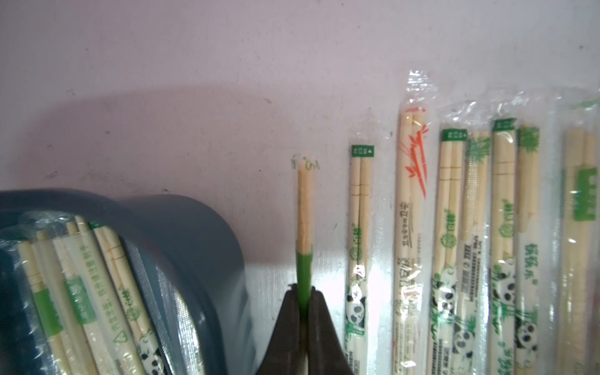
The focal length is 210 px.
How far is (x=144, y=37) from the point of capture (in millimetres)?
114

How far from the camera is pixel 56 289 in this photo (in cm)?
12.5

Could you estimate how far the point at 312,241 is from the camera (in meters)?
0.120

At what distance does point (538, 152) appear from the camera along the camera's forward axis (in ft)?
0.363

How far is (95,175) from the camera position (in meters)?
0.123

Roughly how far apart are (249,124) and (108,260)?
112 millimetres

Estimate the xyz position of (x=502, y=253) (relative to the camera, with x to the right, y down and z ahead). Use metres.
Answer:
(0.112, 0.035, 0.115)

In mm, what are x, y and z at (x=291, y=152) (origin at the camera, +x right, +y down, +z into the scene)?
(-5, -17, 117)

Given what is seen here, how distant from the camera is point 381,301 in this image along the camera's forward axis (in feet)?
0.402

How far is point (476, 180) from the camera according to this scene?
11.3cm

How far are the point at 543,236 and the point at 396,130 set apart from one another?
0.321ft

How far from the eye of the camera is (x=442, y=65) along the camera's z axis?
110 millimetres

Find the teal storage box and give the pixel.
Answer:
[194,227]

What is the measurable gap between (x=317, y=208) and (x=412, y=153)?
5.9 centimetres

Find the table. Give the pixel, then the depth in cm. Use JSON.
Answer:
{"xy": [162, 97], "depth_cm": 11.7}

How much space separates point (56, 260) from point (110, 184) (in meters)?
0.053
